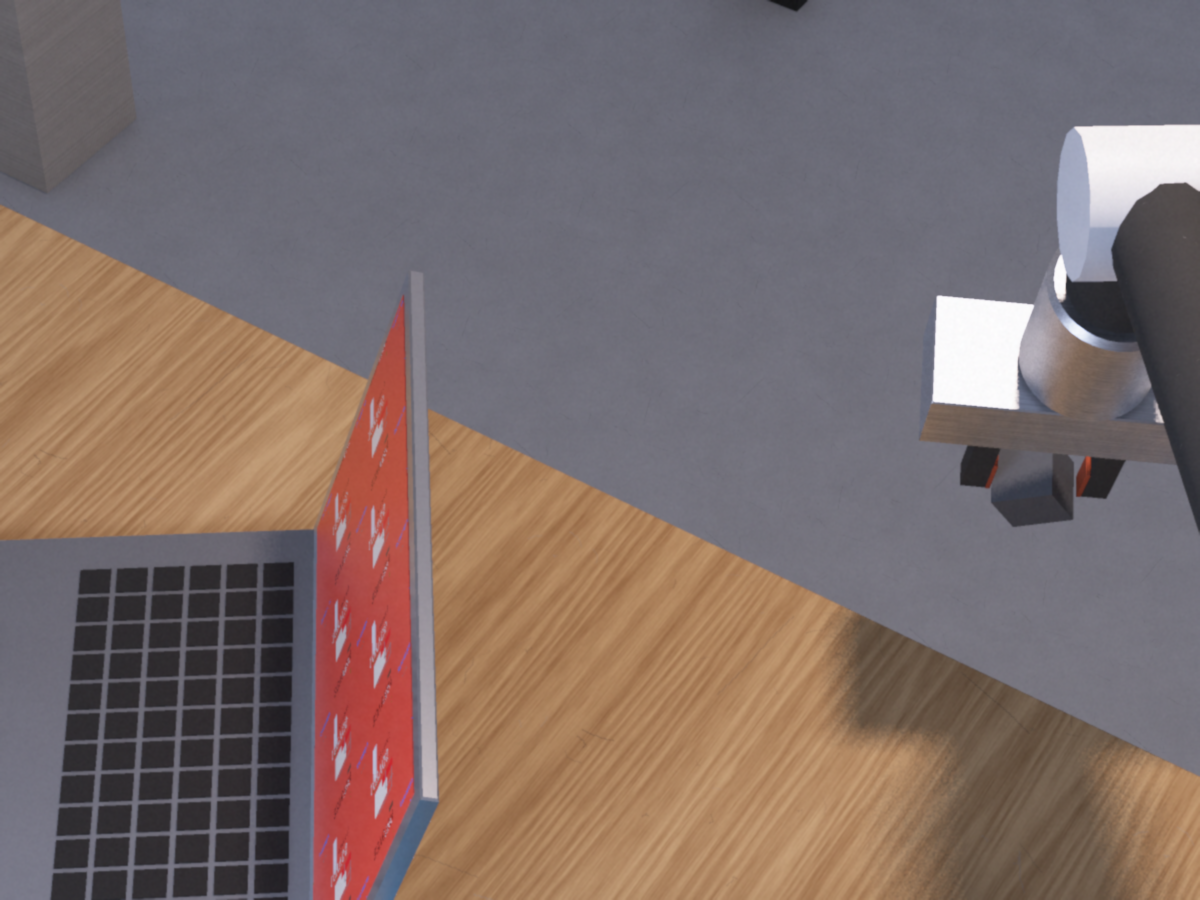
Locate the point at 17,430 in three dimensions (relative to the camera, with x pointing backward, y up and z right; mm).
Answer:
(-1486, 11, -323)

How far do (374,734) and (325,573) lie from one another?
19.7 centimetres

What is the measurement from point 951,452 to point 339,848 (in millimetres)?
1614

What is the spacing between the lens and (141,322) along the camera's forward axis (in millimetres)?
1547

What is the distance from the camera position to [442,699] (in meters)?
1.362

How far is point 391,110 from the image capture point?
122.29 inches

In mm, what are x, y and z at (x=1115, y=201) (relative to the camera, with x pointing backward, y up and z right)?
(-1070, 99, 205)

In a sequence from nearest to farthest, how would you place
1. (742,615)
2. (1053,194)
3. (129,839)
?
(129,839) → (742,615) → (1053,194)

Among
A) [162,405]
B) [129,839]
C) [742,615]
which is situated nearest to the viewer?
[129,839]

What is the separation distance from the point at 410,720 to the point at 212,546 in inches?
12.83

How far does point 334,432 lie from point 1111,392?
479 mm

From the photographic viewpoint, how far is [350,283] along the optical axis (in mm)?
2904

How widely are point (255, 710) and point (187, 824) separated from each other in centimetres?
7.5

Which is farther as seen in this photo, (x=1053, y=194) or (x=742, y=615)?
(x=1053, y=194)

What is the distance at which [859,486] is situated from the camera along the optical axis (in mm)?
2711

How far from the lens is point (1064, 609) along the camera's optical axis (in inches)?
102.51

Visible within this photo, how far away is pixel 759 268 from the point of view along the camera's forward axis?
9.619 ft

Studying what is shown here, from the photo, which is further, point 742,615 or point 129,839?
point 742,615

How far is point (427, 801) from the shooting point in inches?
42.61

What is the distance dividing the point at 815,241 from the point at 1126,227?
1903 mm

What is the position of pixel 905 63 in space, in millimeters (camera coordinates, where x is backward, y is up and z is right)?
(-3183, 458, 362)

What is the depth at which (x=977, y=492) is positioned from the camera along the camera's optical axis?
2.708 m

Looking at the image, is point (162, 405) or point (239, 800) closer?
point (239, 800)
